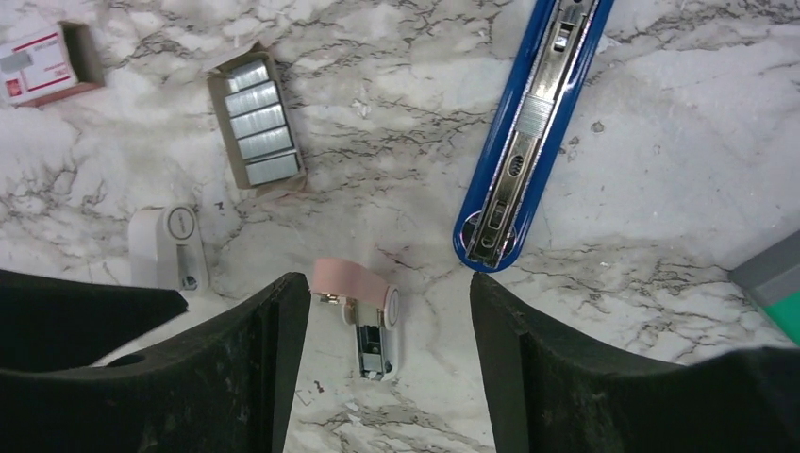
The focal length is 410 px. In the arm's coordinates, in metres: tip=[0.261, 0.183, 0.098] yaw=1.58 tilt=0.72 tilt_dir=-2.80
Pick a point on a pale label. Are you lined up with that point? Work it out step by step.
Pale label: at (43, 65)
Spot straight below the gripper: (436, 233)
Offset right in the picture ≈ -0.247 m
Offset up in the picture ≈ 0.100 m
Picture right, in the arm's axes = (cos(yaw), sin(yaw)) = (cos(1.58), sin(1.58)) = (-0.009, 1.000)
Picture up, in the arm's axes = (-sin(yaw), cos(yaw)) = (-1.000, -0.009)
Move = offset right · picture right + offset up · picture up = -0.247 · (-0.009, 1.000) + 0.100 · (-1.000, -0.009) = (-0.098, -0.248) m
Goal = tip + move = (0.261, 0.183) + (-0.098, -0.248) = (0.163, -0.065) m
Distance to move = √((-0.098)² + (-0.248)²) = 0.267 m
Lined up (within 0.02 m)? 0.267 ≥ 0.02, so no
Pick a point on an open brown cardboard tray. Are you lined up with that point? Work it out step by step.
Open brown cardboard tray: at (259, 127)
Spot straight below the gripper: (436, 233)
Offset right in the picture ≈ -0.101 m
Offset up in the picture ≈ 0.059 m
Picture right, in the arm's axes = (cos(yaw), sin(yaw)) = (cos(1.58), sin(1.58)) = (-0.009, 1.000)
Picture up, in the arm's axes = (-sin(yaw), cos(yaw)) = (-1.000, -0.009)
Move = offset right · picture right + offset up · picture up = -0.101 · (-0.009, 1.000) + 0.059 · (-1.000, -0.009) = (-0.058, -0.102) m
Goal = tip + move = (0.261, 0.183) + (-0.058, -0.102) = (0.203, 0.081) m
Distance to move = √((-0.058)² + (-0.102)²) = 0.117 m
Lined up (within 0.02 m)? 0.117 ≥ 0.02, so no
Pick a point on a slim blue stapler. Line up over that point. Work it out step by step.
Slim blue stapler: at (533, 132)
Spot straight below the gripper: (436, 233)
Offset right in the picture ≈ 0.048 m
Offset up in the picture ≈ 0.054 m
Picture right, in the arm's axes = (cos(yaw), sin(yaw)) = (cos(1.58), sin(1.58)) = (-0.009, 1.000)
Picture up, in the arm's axes = (-sin(yaw), cos(yaw)) = (-1.000, -0.009)
Move = offset right · picture right + offset up · picture up = 0.048 · (-0.009, 1.000) + 0.054 · (-1.000, -0.009) = (-0.054, 0.048) m
Goal = tip + move = (0.261, 0.183) + (-0.054, 0.048) = (0.207, 0.231) m
Distance to move = √((-0.054)² + 0.048²) = 0.072 m
Lined up to begin with (within 0.02 m)? 0.072 ≥ 0.02, so no
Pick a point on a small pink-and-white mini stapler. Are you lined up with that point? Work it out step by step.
Small pink-and-white mini stapler: at (362, 322)
Spot straight below the gripper: (436, 233)
Offset right in the picture ≈ -0.037 m
Offset up in the picture ≈ -0.049 m
Picture right, in the arm's axes = (cos(yaw), sin(yaw)) = (cos(1.58), sin(1.58)) = (-0.009, 1.000)
Picture up, in the arm's axes = (-sin(yaw), cos(yaw)) = (-1.000, -0.009)
Move = offset right · picture right + offset up · picture up = -0.037 · (-0.009, 1.000) + (-0.049) · (-1.000, -0.009) = (0.049, -0.037) m
Goal = tip + move = (0.261, 0.183) + (0.049, -0.037) = (0.310, 0.146) m
Distance to move = √(0.049² + (-0.037)²) = 0.061 m
Lined up (within 0.02 m)? 0.061 ≥ 0.02, so no
